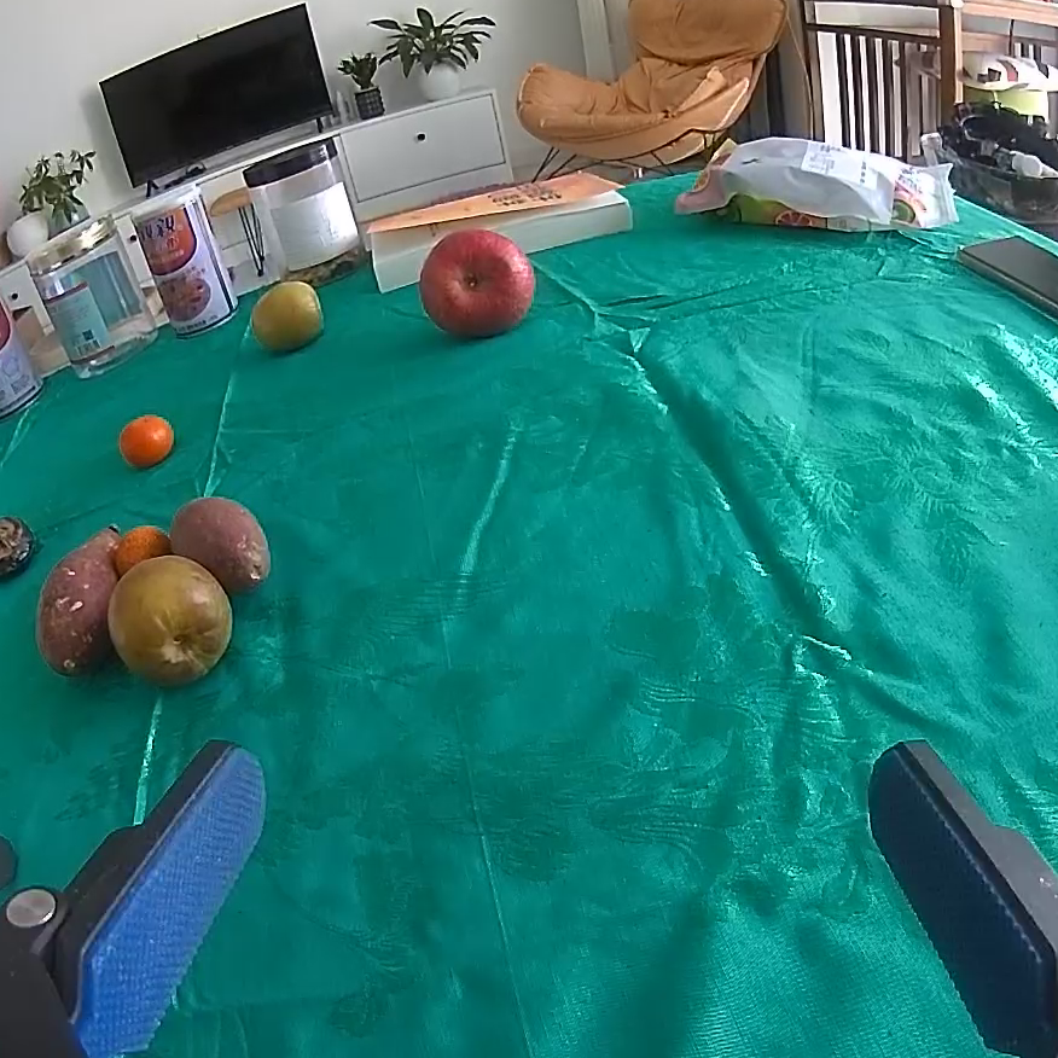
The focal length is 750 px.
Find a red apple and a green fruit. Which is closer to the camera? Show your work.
Red apple: pixel (474, 285), depth ≈ 41.2 cm
Green fruit: pixel (285, 318), depth ≈ 46.8 cm
Compare the depths: 41.2 < 46.8
Closer to the camera: red apple
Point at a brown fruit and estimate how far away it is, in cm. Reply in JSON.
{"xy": [172, 618], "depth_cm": 24.0}
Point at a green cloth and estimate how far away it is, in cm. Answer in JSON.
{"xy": [567, 966], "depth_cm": 16.5}
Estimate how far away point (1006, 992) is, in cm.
6.2
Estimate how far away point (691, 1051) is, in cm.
14.3
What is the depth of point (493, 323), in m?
0.424
